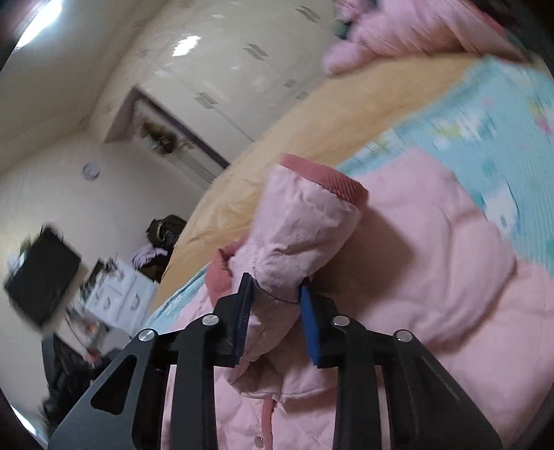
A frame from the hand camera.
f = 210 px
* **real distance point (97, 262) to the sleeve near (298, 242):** 194.8 cm
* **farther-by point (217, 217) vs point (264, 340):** 68.5 cm
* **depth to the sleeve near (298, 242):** 10.9 cm
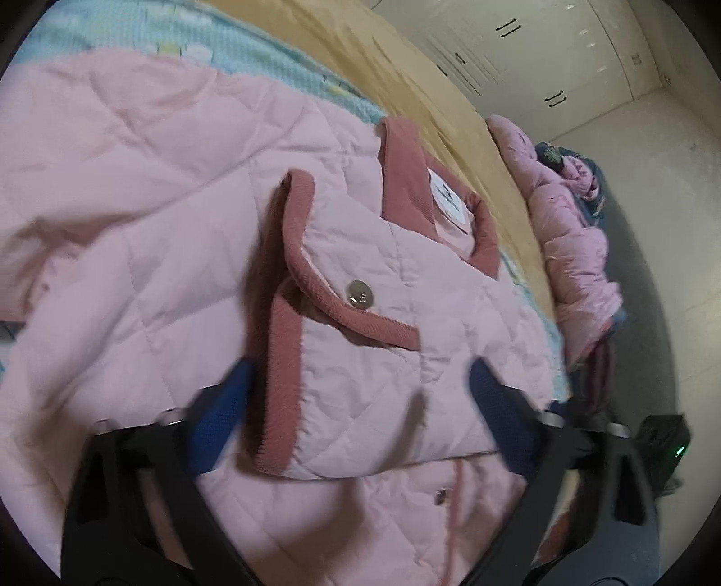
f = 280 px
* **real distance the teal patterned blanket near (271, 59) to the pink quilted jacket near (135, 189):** 24.0 cm
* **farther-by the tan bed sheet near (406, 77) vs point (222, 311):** 41.8 cm
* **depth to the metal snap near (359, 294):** 12.3 cm
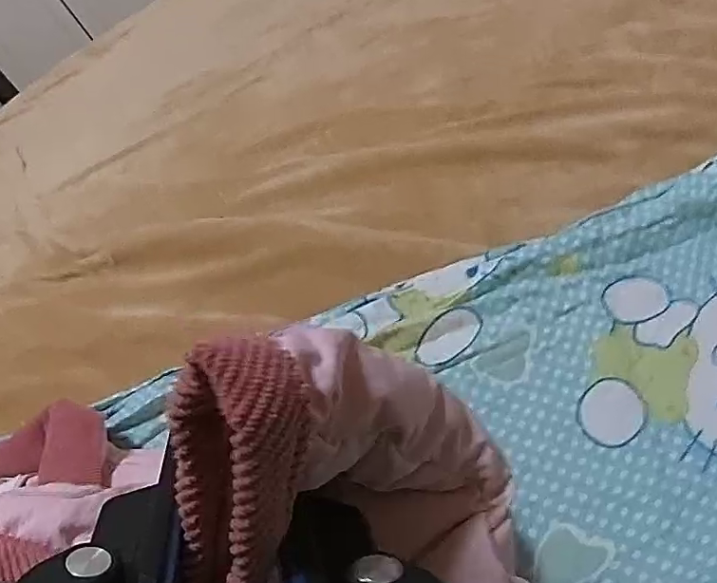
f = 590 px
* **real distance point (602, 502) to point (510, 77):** 31.7 cm
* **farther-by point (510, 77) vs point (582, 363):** 16.8 cm
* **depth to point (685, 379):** 21.9 cm
